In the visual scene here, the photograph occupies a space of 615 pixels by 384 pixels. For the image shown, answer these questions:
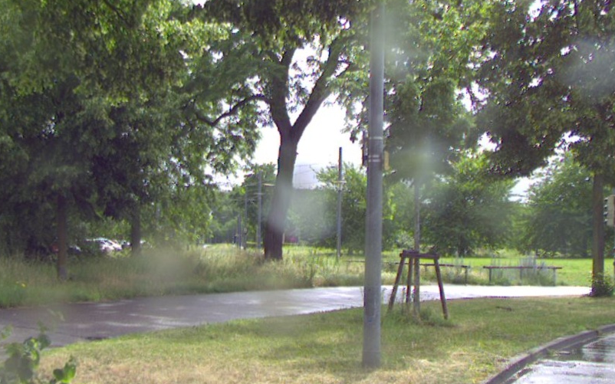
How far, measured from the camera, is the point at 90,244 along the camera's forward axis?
2829 centimetres

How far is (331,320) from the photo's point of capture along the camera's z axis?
1325 centimetres

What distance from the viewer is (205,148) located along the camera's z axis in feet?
104

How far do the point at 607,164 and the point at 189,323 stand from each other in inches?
472

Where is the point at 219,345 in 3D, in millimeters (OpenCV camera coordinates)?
(-1163, 1946, 9892)

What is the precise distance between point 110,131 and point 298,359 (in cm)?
885

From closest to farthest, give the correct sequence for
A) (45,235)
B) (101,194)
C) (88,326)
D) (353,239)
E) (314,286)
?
(88,326)
(101,194)
(314,286)
(45,235)
(353,239)

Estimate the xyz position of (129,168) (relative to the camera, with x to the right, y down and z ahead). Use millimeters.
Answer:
(-4208, -541, 17538)

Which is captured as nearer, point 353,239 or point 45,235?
point 45,235

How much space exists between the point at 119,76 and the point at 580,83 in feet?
46.5

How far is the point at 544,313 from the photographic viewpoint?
16637 millimetres

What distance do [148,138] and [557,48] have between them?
35.7 feet

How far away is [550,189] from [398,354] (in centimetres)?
6048

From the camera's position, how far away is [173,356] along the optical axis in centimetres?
890

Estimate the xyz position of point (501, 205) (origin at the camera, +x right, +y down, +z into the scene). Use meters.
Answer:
(16.70, 1.27, 70.45)

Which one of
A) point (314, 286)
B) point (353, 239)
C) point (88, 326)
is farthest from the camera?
point (353, 239)

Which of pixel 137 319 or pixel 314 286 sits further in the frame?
pixel 314 286

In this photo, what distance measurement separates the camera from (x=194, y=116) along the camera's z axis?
2771 cm

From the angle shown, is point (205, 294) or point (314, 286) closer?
point (205, 294)

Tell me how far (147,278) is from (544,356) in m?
11.3

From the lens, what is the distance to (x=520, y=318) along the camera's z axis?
15.4 m

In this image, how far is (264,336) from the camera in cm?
1084

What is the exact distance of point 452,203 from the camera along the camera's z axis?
67908 millimetres
